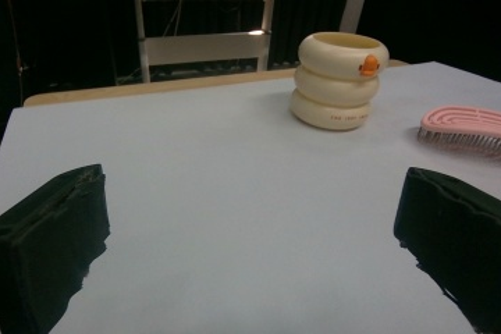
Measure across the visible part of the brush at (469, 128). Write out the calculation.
Physical size ≈ 5.3 cm
Opposite edges: (466, 150), (473, 107)
Apparent size = √((473 − 466)² + (150 − 107)²) = 44 px
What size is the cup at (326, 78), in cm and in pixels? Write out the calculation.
Physical size ≈ 9.7 cm
Opposite edges: (296, 74), (378, 87)
Apparent size = √((378 − 296)² + (87 − 74)²) = 83 px
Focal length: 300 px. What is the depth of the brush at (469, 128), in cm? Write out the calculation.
Distance from the camera = focal length × physical size ÷ apparent size = 300 × 5.3 ÷ 44 = 36.1 cm
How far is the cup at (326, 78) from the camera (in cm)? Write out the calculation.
Distance from the camera = focal length × physical size ÷ apparent size = 300 × 9.7 ÷ 83 = 35.1 cm
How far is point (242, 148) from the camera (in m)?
0.340
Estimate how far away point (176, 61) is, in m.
1.770
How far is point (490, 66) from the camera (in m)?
1.107
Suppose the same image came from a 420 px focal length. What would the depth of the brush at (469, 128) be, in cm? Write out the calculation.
Distance from the camera = focal length × physical size ÷ apparent size = 420 × 5.3 ÷ 44 = 50.6 cm
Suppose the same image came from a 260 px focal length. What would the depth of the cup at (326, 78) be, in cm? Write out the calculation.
Distance from the camera = focal length × physical size ÷ apparent size = 260 × 9.7 ÷ 83 = 30.4 cm
